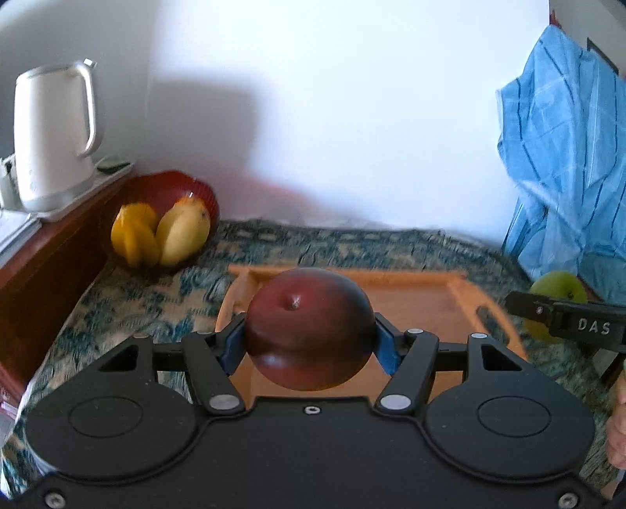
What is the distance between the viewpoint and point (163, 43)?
460 millimetres

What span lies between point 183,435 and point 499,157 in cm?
82.4

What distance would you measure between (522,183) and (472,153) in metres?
0.157

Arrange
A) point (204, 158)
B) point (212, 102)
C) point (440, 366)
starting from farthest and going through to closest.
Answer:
point (204, 158), point (212, 102), point (440, 366)

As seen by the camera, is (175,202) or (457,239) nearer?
(175,202)

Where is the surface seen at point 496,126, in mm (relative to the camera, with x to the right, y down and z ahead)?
(465, -304, 580)

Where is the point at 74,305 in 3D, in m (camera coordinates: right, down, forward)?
(-0.383, 0.094, 0.350)

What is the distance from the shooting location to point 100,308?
1.095 feet

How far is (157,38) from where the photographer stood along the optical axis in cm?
45.2

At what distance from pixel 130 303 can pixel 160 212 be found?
0.193m

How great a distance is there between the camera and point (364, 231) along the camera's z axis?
64.5 cm

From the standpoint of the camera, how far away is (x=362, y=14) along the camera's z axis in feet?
1.516

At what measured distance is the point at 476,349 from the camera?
0.262 ft

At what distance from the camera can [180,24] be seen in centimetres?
44.4

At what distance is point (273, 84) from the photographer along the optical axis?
0.540 metres

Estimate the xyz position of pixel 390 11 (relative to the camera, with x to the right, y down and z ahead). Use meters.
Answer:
(0.168, -0.504, 0.455)

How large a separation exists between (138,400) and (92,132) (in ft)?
1.595

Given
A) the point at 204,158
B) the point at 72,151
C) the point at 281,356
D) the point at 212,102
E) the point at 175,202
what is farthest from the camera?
the point at 204,158

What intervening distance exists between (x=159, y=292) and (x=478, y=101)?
0.766m

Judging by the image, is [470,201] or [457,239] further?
[470,201]

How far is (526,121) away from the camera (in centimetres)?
54.0

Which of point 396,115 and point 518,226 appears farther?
point 518,226

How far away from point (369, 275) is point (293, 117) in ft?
1.233
